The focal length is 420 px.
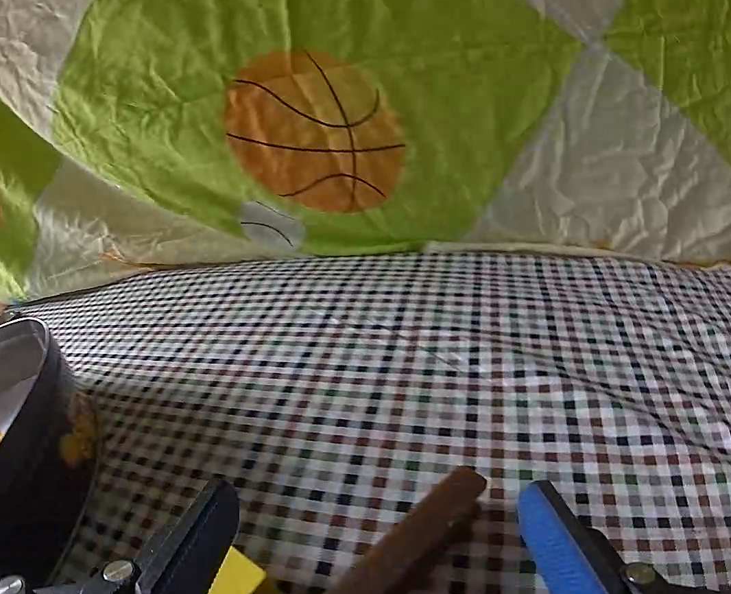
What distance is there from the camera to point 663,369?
0.735 feet

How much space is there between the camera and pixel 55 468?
0.518 ft

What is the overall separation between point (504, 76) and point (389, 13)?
0.104 m

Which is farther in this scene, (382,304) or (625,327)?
(382,304)

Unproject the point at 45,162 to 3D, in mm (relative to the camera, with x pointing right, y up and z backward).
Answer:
(-382, 184, -384)

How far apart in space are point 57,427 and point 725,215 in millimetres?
557

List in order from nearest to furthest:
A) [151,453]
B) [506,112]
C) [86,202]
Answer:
1. [151,453]
2. [506,112]
3. [86,202]

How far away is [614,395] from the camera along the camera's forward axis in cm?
20.6

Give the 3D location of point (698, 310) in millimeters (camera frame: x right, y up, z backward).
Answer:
(277, 3, -273)

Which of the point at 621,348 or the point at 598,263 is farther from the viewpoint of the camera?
the point at 598,263

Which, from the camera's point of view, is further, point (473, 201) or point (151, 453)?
point (473, 201)

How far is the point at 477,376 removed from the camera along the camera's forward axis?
242 millimetres

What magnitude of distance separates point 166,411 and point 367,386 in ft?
0.429

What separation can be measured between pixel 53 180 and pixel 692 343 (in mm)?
661

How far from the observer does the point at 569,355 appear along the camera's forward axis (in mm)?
250

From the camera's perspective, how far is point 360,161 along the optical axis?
35.2cm

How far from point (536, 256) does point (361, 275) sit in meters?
0.167

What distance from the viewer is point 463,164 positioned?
343 mm

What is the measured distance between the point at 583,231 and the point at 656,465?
0.827 ft

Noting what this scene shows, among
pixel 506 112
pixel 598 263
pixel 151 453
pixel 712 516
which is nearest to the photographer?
pixel 712 516

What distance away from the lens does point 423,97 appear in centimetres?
31.6

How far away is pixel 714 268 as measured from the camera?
0.325 meters

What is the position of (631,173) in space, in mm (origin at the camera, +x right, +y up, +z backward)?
(235, 122, -315)
